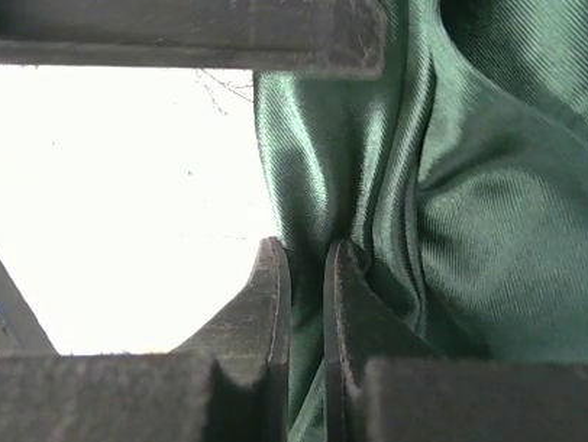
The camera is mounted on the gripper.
[INFO] pixel [225, 57] z-depth: 0.099 meters
[INFO] pixel [542, 258] z-depth: 0.116 meters
[INFO] pixel [328, 109] z-depth: 0.129 meters
[INFO] pixel [235, 157] z-depth: 0.182 meters
[INFO] pixel [29, 392] z-depth: 0.035 meters
[INFO] pixel [112, 247] z-depth: 0.267 meters
[INFO] camera range to pixel [445, 245]: 0.131 meters
